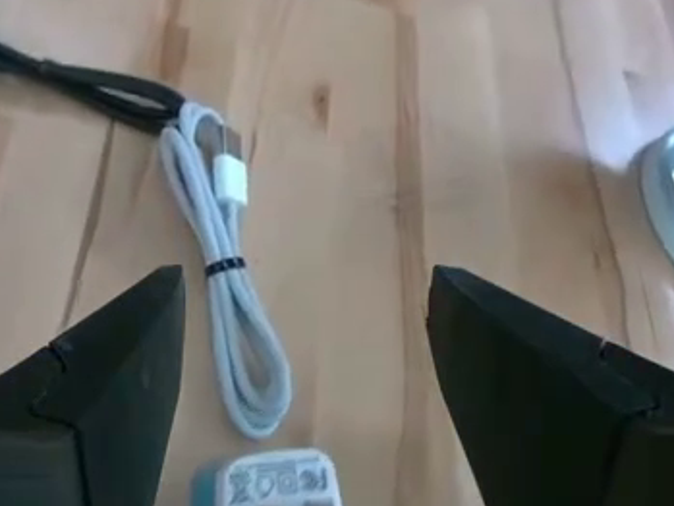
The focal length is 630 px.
To line the gripper up with the small pale charger plug, it should move 9 mm to the left and 75 mm down.
The approach depth from the fingertips to the small pale charger plug is about 30 mm.
